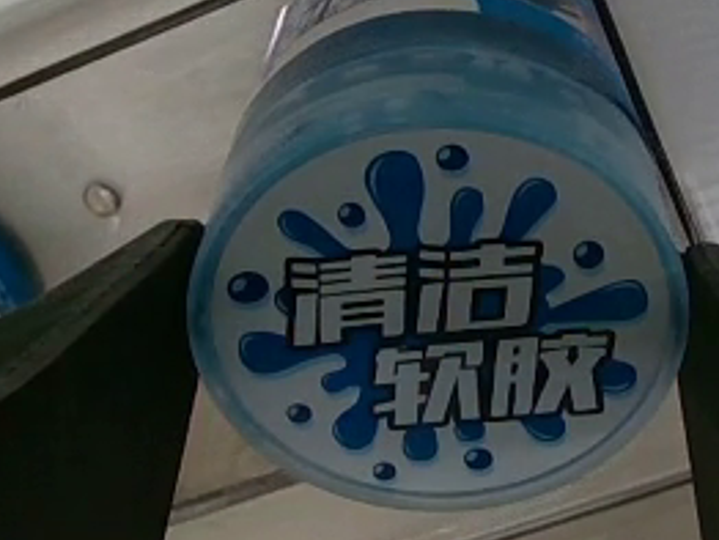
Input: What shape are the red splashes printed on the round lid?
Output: The splashes on the lid are blue, not red, and they look like rounded drops.
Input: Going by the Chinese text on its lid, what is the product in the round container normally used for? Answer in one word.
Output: Cleaning
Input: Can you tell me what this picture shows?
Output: A round container with a splash design and large Chinese characters on its end sits between two dark gripper fingers, with a pale surface behind it.
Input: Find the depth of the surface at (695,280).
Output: approx. 0.127 m
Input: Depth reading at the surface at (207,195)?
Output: approx. 0.234 m
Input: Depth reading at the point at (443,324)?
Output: approx. 0.133 m
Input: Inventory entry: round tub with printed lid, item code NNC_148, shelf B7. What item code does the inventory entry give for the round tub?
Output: NNC_148
